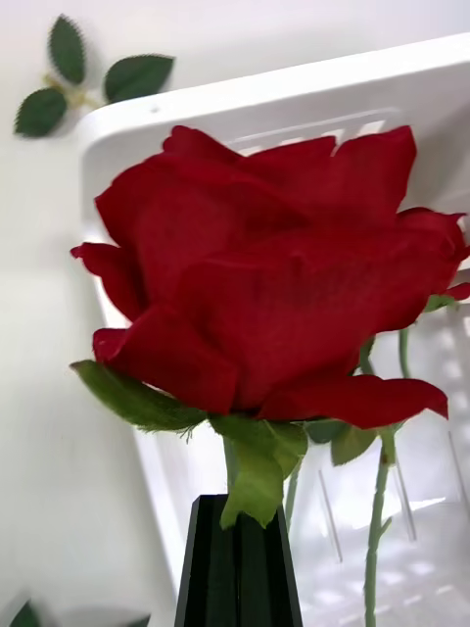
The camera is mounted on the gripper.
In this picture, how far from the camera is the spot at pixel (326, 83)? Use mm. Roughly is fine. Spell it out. one hundred eighty millimetres
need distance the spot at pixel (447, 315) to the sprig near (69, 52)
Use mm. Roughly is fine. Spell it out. three hundred forty-eight millimetres
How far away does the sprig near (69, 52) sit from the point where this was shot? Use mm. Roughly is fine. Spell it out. two hundred seventy-seven millimetres
